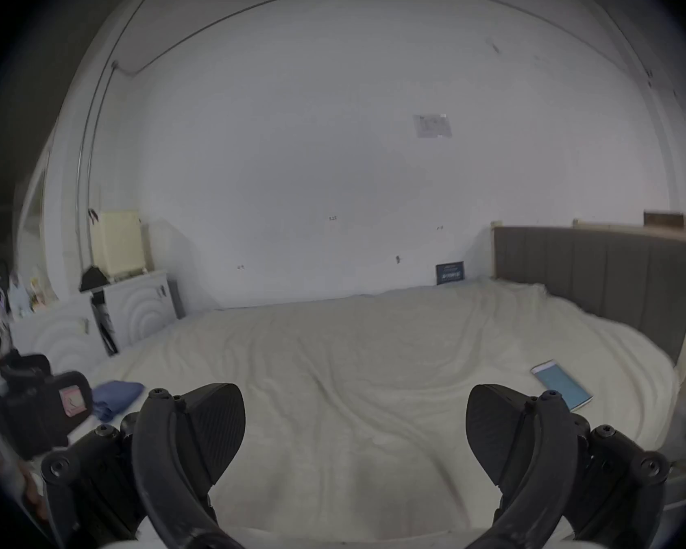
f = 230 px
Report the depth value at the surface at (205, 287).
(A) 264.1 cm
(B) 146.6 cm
(B)
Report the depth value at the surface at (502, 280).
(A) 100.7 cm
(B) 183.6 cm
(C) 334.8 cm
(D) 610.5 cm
(A)
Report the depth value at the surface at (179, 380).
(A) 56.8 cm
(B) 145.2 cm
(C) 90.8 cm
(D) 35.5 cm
(A)
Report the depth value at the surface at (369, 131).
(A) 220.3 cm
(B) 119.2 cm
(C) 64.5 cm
(B)
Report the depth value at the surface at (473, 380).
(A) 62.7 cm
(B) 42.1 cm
(B)
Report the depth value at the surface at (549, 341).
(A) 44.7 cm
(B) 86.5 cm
(A)
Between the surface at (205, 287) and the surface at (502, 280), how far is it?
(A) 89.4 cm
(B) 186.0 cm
(B)
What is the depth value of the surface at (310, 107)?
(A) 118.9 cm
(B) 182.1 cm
(A)
